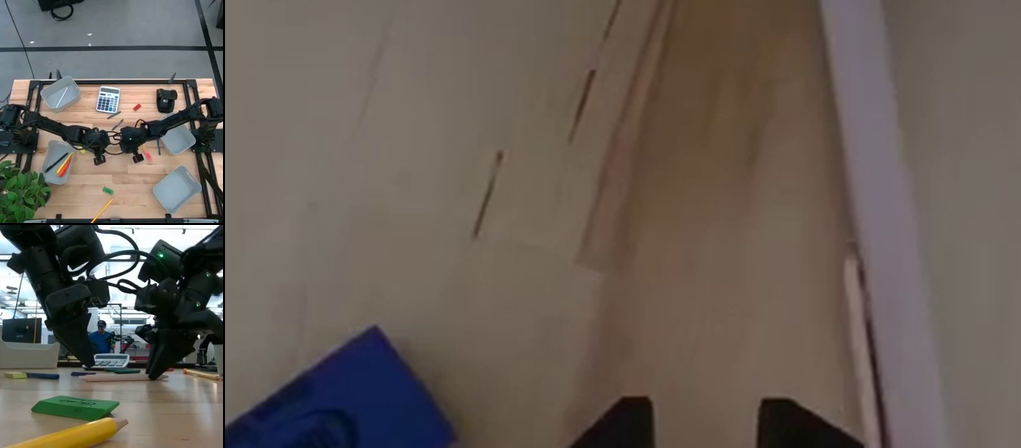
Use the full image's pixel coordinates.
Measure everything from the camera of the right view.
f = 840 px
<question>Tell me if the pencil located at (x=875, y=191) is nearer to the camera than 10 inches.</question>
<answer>Yes.</answer>
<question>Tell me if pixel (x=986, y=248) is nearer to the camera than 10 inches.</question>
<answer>Yes.</answer>
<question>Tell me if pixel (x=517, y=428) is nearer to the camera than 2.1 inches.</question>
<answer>No.</answer>
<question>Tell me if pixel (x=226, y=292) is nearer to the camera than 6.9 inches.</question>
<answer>Yes.</answer>
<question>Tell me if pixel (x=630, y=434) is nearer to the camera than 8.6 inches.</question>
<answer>Yes.</answer>
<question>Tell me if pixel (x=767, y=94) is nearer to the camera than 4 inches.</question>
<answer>No.</answer>
